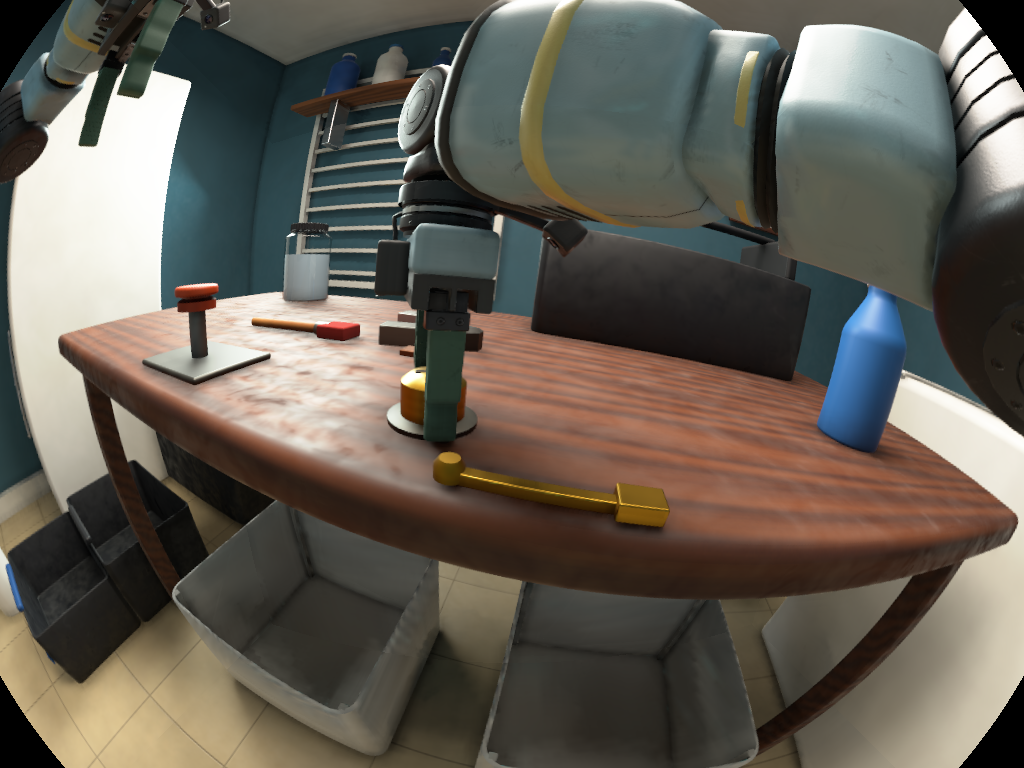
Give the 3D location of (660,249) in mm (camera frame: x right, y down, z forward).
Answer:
(286, -259, 610)

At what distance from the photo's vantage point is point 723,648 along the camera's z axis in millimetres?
520

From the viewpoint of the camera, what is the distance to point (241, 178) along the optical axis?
1669mm

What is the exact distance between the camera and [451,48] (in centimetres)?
140.8

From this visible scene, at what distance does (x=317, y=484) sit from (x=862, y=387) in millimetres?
532

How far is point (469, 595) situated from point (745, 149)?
3.967ft

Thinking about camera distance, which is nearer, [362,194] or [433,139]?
[433,139]

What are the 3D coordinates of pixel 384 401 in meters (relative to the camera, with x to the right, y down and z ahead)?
(-0.106, 0.014, 0.281)

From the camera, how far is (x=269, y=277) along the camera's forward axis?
6.632ft

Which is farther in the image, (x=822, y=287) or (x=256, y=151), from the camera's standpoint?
(x=256, y=151)

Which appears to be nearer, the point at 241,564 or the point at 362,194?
the point at 241,564

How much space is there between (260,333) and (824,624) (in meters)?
1.45

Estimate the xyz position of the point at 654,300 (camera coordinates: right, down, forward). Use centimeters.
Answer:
(27.7, -16.2, 64.0)

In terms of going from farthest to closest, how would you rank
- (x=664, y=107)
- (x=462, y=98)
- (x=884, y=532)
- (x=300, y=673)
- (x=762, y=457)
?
1. (x=300, y=673)
2. (x=762, y=457)
3. (x=884, y=532)
4. (x=462, y=98)
5. (x=664, y=107)

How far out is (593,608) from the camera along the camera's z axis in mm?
754

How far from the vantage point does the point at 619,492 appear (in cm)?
17.4

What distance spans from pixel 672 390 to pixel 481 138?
0.39 metres

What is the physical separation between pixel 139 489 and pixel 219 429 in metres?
1.49

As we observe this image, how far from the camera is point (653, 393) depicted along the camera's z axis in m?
0.40

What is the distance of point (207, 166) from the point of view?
135.3 centimetres

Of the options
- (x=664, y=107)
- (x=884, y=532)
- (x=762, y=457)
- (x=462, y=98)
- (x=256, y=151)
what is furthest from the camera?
(x=256, y=151)

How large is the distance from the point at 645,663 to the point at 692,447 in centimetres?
93.8

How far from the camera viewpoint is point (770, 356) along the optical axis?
61.9 cm
